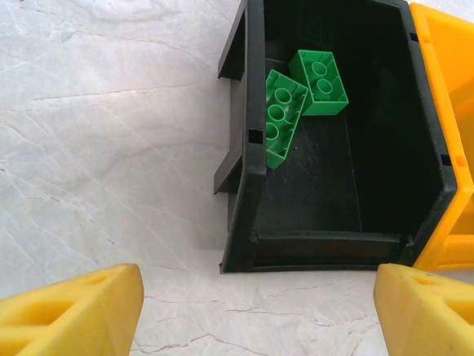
1. Poking the orange-yellow bin @ <471, 61> so it moves toward the image's vertical centre line: right or left side?
Right
2. If the image is split into two equal columns numbered 0 and 1 from the left, which holds the square green brick @ <312, 68>, column 1 or column 0?
Column 1
